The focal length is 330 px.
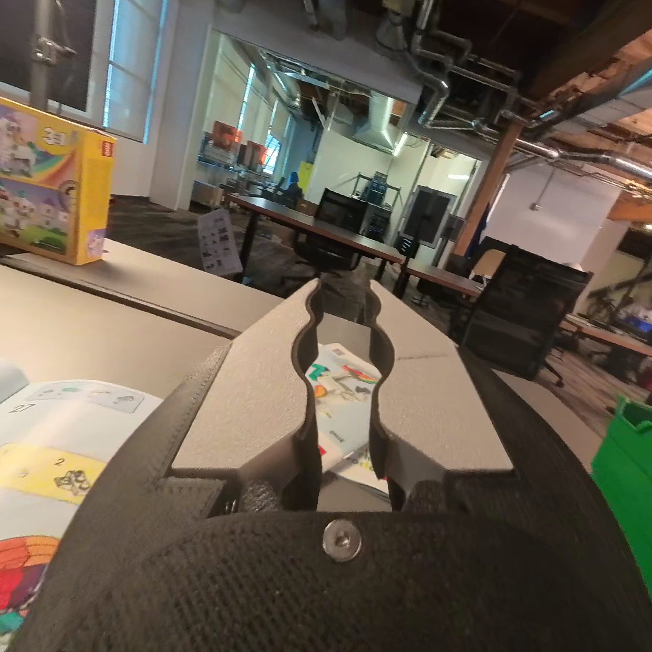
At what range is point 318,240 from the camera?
2.832 metres

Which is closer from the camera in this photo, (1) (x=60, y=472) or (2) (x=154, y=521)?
(2) (x=154, y=521)

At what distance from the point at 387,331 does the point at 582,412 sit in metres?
3.328

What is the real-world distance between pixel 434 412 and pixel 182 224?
4712mm

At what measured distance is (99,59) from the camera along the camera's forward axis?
3473mm

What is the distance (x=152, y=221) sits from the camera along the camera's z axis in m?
3.844

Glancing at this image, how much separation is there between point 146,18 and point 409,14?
3033mm

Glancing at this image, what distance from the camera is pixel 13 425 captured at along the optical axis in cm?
17.2

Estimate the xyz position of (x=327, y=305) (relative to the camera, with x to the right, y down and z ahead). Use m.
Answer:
(0.033, -0.201, 2.948)

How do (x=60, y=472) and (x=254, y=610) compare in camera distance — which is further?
(x=60, y=472)

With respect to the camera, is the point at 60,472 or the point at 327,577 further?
the point at 60,472

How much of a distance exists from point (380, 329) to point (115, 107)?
5.189 meters

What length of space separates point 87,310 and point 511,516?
0.347m

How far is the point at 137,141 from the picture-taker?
4309 mm

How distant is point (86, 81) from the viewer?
180.0cm

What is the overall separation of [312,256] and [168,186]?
328.5 centimetres

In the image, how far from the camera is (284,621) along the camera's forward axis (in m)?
0.045

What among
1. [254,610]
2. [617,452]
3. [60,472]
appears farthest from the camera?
[617,452]

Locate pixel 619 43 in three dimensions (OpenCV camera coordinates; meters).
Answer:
(2.476, -2.379, 2.494)

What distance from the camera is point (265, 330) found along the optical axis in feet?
0.341

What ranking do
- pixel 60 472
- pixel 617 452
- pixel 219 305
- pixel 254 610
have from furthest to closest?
1. pixel 219 305
2. pixel 617 452
3. pixel 60 472
4. pixel 254 610

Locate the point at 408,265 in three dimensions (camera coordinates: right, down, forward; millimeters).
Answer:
(559, -410, 2133)

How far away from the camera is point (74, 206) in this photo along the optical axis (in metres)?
0.352
